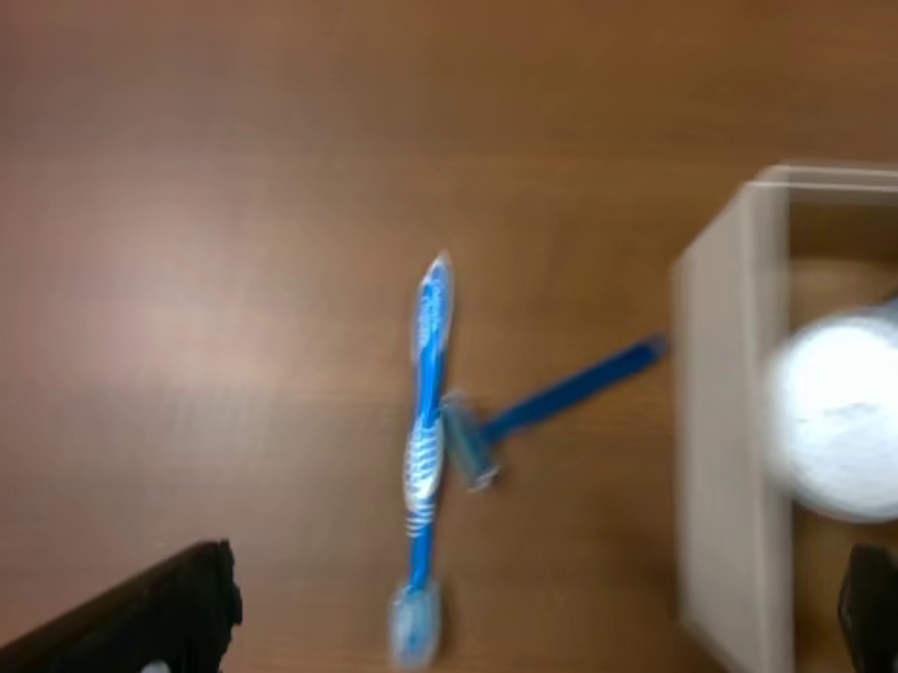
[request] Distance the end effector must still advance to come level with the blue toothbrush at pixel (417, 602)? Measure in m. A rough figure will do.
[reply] roughly 0.14 metres
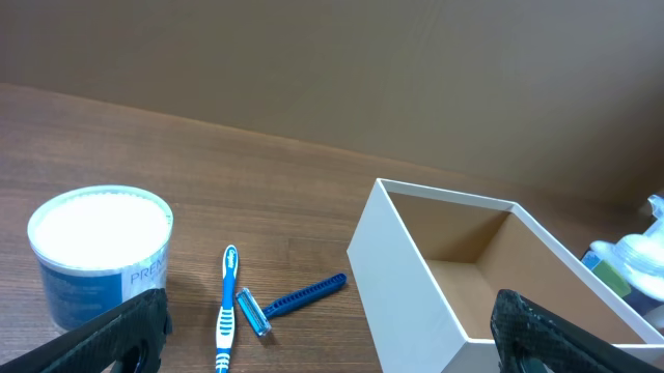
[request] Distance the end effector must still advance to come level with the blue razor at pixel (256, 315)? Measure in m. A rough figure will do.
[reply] roughly 0.13 metres
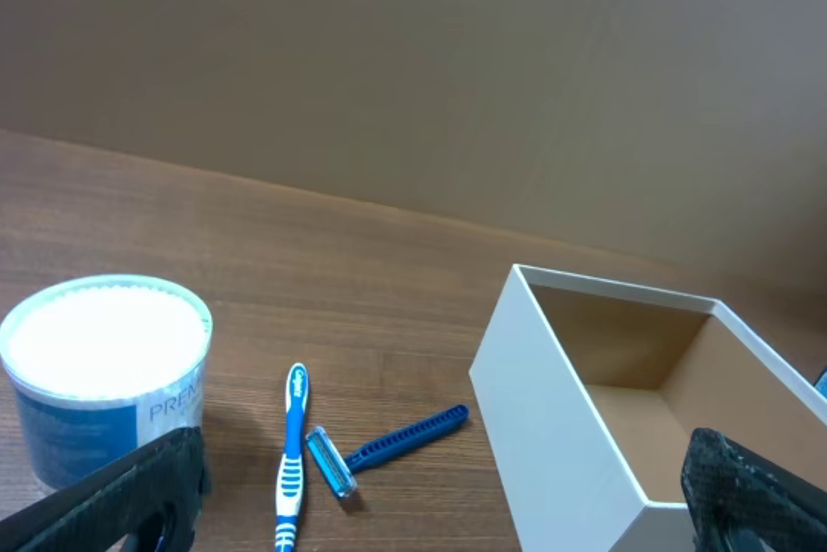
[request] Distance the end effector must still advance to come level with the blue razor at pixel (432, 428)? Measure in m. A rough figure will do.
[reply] roughly 0.17 metres
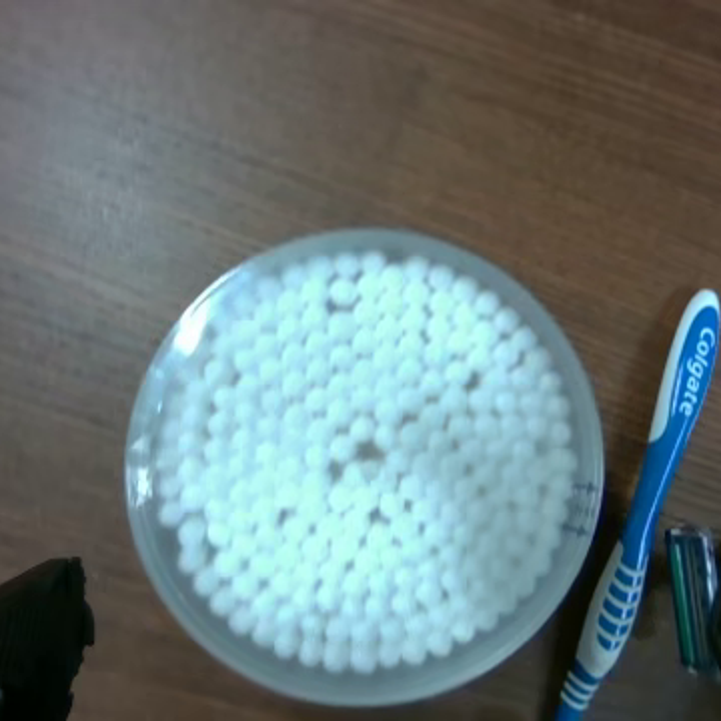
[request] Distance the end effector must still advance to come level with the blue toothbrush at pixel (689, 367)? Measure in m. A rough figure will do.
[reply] roughly 0.10 metres
